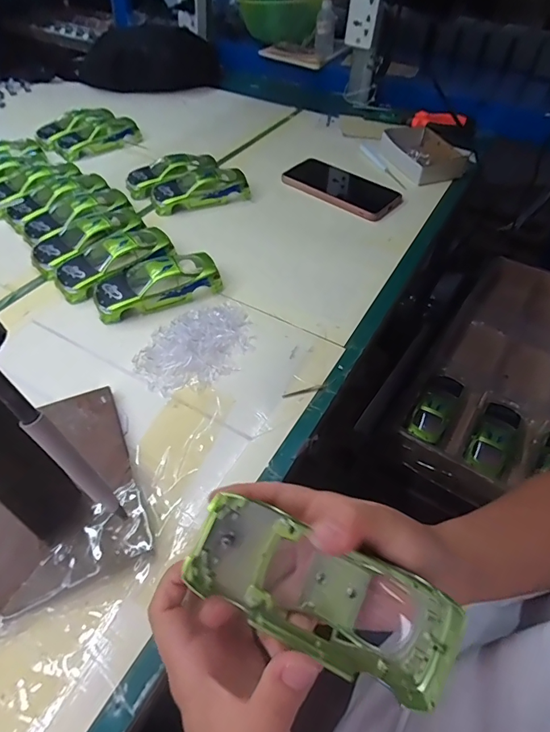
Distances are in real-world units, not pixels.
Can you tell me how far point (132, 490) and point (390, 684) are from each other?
0.650ft

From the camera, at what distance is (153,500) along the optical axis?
12.34 inches

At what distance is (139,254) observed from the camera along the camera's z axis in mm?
466

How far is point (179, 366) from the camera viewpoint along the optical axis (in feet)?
1.285

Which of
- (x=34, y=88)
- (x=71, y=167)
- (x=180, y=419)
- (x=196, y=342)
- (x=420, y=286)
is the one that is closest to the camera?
(x=180, y=419)

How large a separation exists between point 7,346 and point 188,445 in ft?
0.667

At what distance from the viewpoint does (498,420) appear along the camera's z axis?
572mm

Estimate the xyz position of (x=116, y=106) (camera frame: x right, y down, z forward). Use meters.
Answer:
(-0.302, -0.494, 0.816)

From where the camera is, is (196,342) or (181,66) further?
(181,66)

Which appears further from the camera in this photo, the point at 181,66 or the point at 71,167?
the point at 181,66

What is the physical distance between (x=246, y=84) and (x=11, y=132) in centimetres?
46.5

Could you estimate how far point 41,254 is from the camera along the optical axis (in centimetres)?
46.6

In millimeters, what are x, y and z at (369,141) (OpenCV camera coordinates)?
(155, -370, 707)

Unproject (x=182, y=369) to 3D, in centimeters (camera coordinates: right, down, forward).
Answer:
(-8.5, 0.3, 39.1)

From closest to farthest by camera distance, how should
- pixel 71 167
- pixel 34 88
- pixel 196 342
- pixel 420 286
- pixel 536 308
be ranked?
1. pixel 196 342
2. pixel 71 167
3. pixel 536 308
4. pixel 34 88
5. pixel 420 286

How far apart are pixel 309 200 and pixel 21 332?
395mm

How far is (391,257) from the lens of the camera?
51.4 centimetres

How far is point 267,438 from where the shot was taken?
35.1cm

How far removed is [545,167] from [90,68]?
1.049 m

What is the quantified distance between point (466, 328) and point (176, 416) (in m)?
0.533

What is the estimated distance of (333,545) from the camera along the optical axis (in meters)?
0.201

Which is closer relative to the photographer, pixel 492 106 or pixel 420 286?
pixel 492 106

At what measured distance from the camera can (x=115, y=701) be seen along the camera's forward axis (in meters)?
0.240
